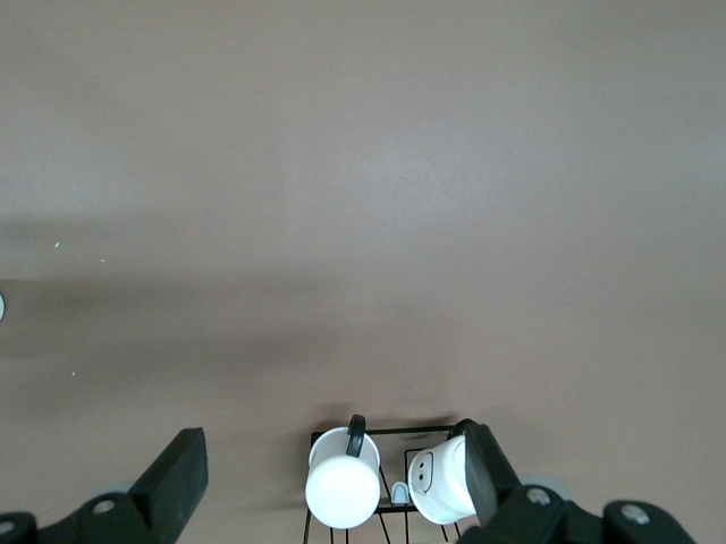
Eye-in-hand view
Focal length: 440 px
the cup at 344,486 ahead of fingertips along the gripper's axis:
315 mm
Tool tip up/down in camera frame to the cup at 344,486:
down
